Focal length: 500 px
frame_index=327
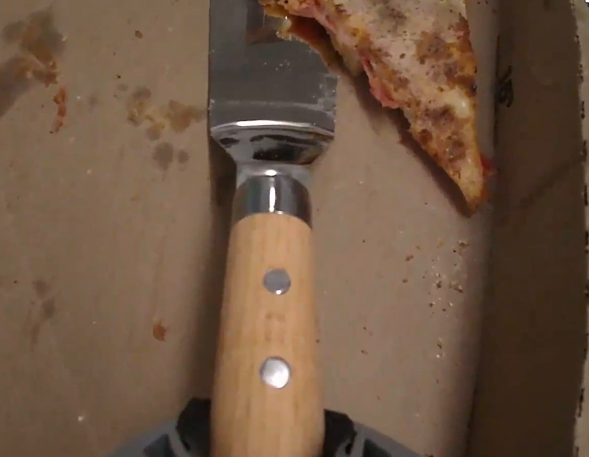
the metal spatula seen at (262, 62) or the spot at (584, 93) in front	The spot at (584, 93).
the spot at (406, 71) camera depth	6.4 in.
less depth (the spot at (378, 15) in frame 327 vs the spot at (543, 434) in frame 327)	The spot at (543, 434) in frame 327.
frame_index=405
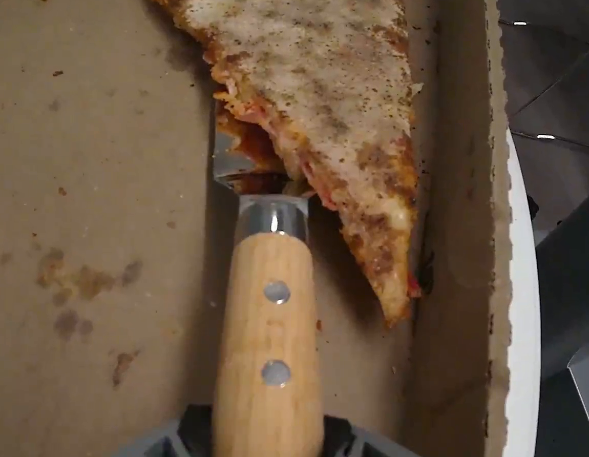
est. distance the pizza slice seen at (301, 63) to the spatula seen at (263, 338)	4.9 in.
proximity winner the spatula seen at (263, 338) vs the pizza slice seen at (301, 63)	The spatula.
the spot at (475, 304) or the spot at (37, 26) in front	The spot at (475, 304).
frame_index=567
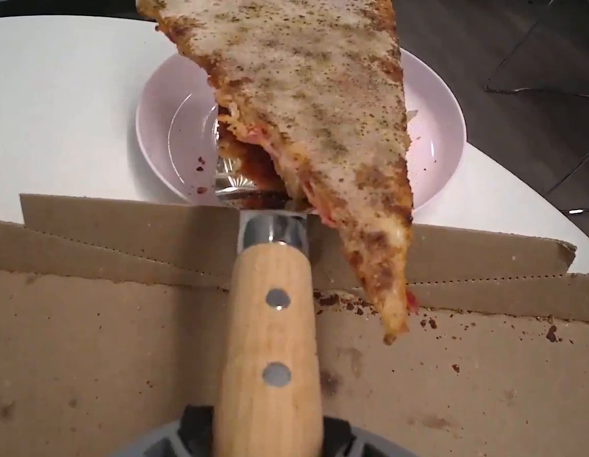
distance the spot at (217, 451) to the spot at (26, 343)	5.4 in.
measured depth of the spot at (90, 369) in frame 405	5.4 in.
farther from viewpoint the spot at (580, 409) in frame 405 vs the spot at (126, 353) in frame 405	The spot at (580, 409) in frame 405.
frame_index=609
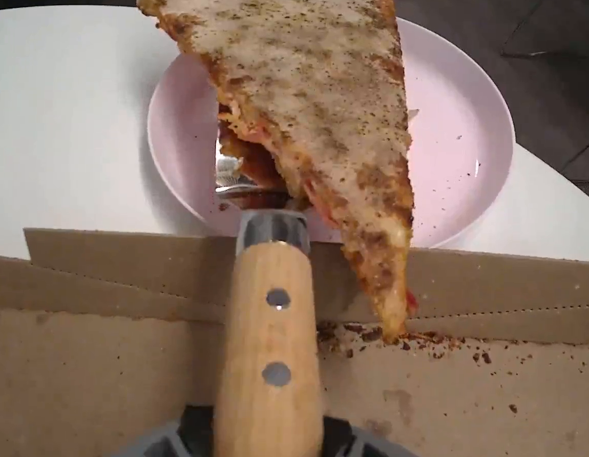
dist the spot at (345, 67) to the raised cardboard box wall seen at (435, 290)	4.1 in.
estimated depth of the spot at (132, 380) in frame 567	7.7 in.
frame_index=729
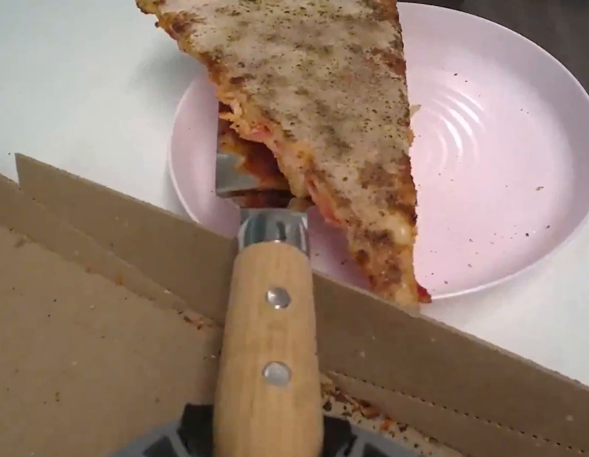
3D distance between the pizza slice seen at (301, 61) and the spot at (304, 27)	1.1 in.
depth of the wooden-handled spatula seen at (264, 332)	5.0 in.
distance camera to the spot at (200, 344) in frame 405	5.8 in.
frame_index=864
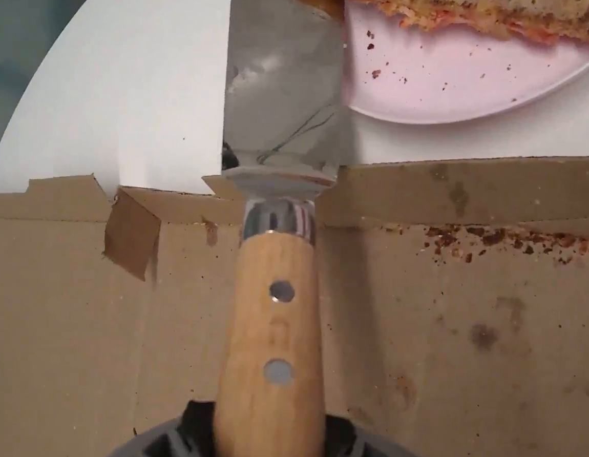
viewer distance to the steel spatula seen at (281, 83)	8.3 in.
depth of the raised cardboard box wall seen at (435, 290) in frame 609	7.7 in.
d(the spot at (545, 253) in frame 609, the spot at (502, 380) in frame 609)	3.3 in.
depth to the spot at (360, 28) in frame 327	6.5 in.
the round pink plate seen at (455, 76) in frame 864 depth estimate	8.6 in.
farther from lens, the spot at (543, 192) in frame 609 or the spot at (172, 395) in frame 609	The spot at (543, 192) in frame 609.
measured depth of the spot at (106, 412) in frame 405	5.2 in.
